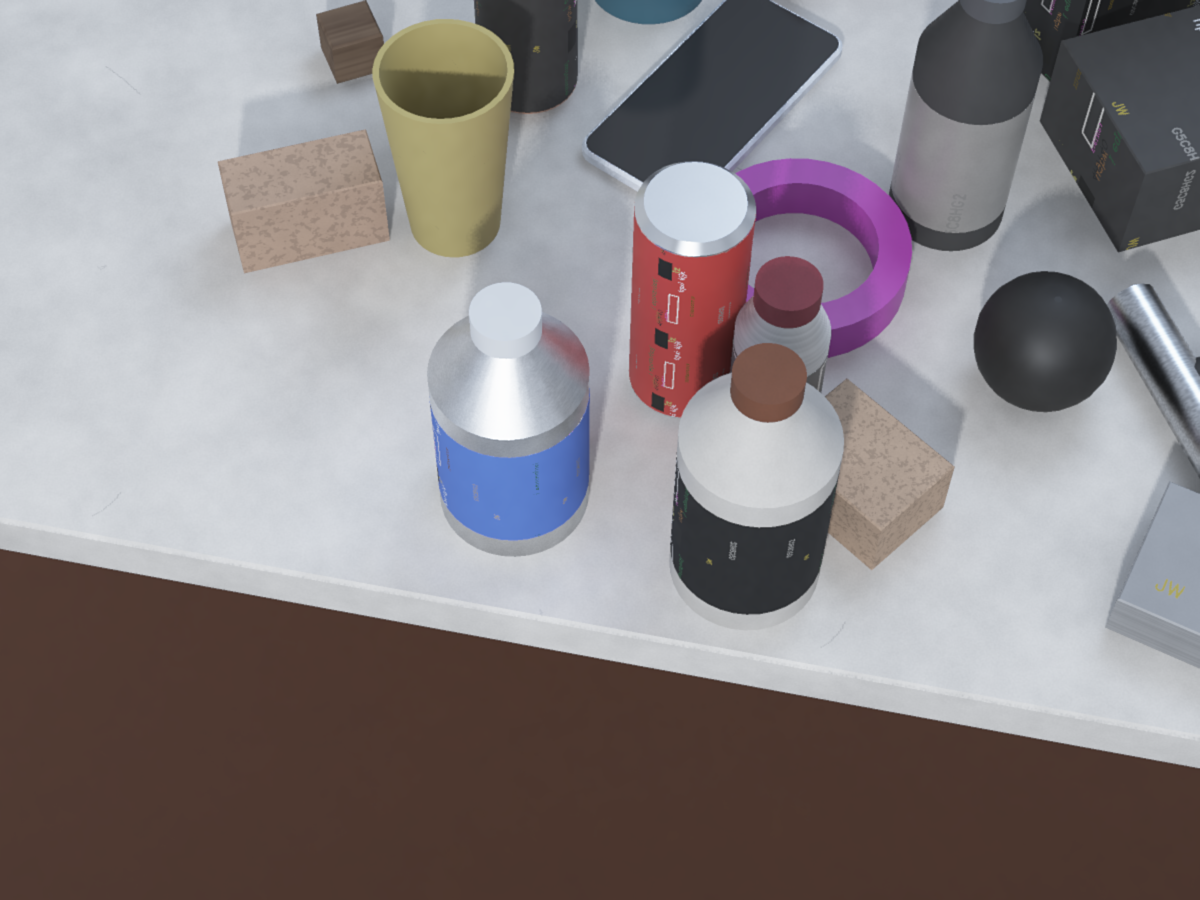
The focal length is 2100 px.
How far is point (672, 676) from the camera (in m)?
1.957
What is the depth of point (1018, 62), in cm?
96.7
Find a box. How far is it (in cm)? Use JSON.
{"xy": [882, 478], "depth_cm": 94.8}
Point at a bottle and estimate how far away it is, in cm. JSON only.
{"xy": [754, 491], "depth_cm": 85.6}
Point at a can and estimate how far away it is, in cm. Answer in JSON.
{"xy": [687, 280], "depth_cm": 91.3}
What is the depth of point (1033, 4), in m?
1.108
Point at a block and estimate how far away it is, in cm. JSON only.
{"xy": [349, 40], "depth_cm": 110.3}
